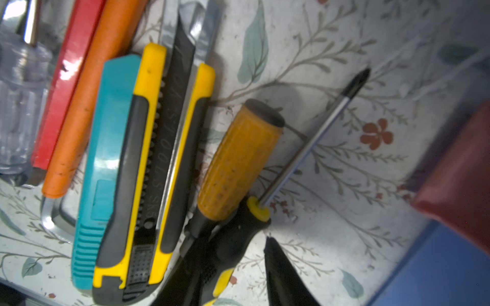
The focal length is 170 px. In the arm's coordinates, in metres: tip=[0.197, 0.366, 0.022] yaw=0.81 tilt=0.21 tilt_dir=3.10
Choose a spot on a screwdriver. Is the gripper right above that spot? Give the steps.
Screwdriver: pixel (232, 251)
Where the gripper would land: (234, 247)
Error right in the picture ≈ -0.001 m
Error up in the picture ≈ 0.002 m
Picture right, in the arm's axes = (cos(yaw), sin(yaw)) = (cos(0.81), sin(0.81)) = (0.689, 0.724)
Picture up, in the arm's axes = (-sin(yaw), cos(yaw)) = (-0.724, 0.689)
Move = error right × picture right + error up × picture up = -0.001 × (0.689, 0.724) + 0.002 × (-0.724, 0.689) = (-0.002, 0.001) m
New position = tip + move = (0.197, 0.366) + (-0.002, 0.001) = (0.195, 0.367) m
Distance to move = √((-0.002)² + 0.001²) = 0.002 m
Lined up (within 0.02 m)? 0.002 < 0.02, so yes
